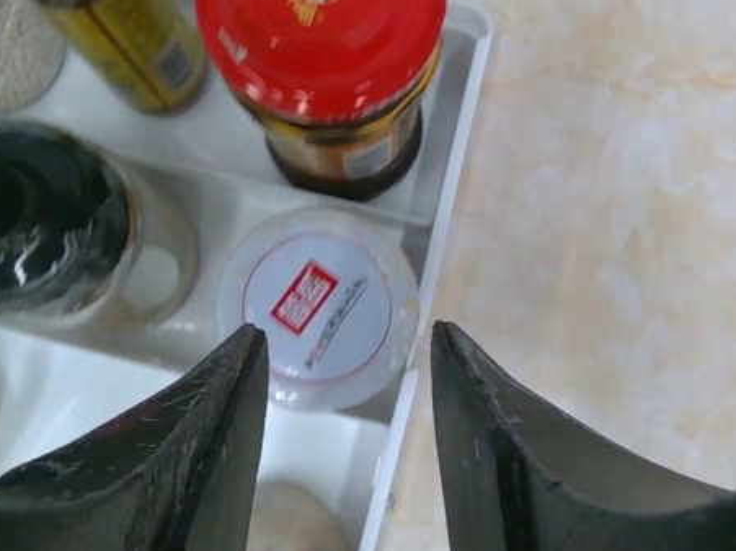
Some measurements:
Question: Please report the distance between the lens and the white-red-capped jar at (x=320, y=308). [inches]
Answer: about 8.3 inches

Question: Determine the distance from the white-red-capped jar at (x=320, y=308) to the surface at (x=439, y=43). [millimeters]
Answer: about 83 millimeters

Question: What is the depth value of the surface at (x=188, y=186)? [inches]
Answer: about 12.3 inches

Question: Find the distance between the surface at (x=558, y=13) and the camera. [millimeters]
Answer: about 322 millimeters

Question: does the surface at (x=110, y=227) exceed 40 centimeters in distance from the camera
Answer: nope

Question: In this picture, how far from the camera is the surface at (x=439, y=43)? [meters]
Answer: about 0.183 meters

